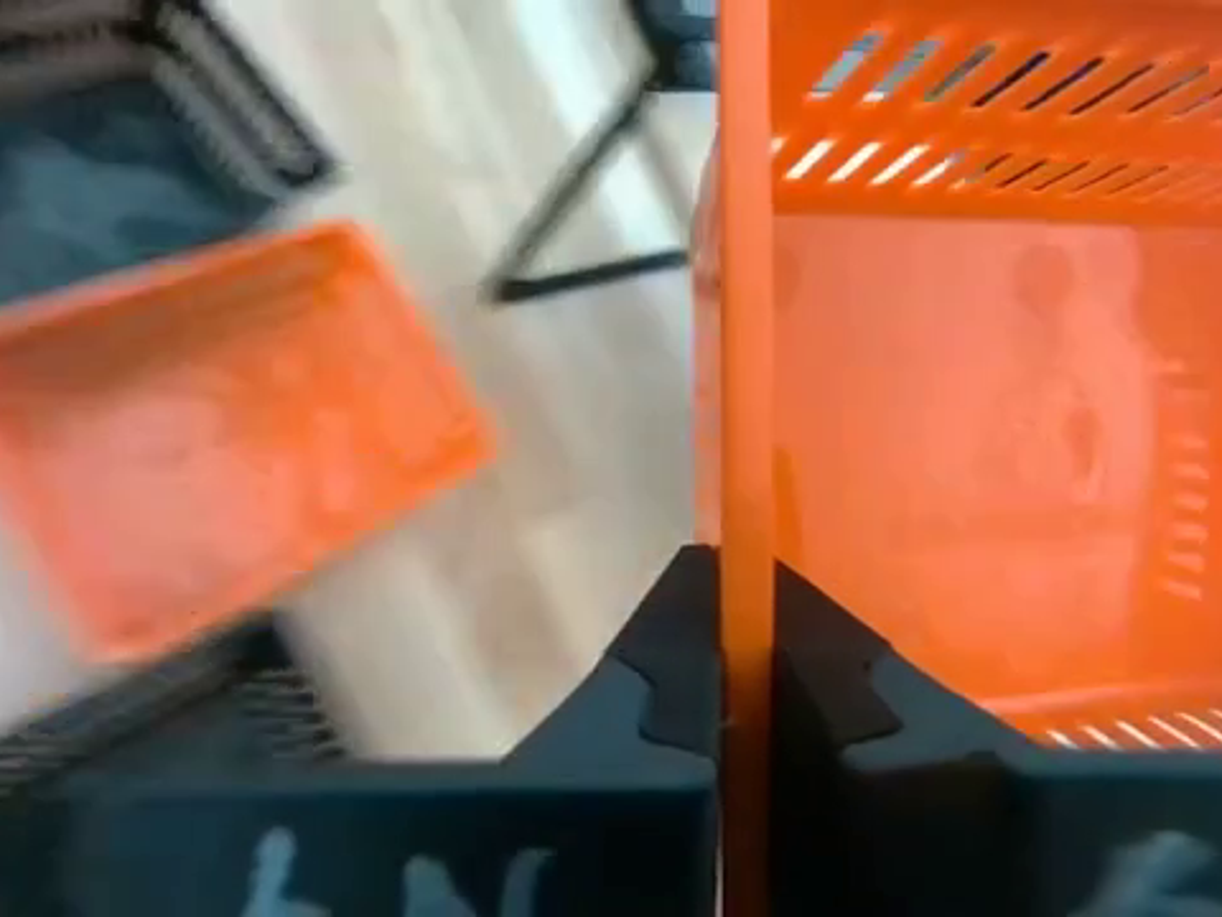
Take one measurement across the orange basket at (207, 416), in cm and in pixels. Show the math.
Physical size ~ 16.3 cm
Opposite edges: (7, 518), (393, 280)
Size in pixels = sqrt((393 - 7)**2 + (518 - 280)**2) = 453 px
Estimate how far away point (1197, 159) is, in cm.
17.4
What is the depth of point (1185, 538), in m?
0.21
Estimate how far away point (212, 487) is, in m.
0.33
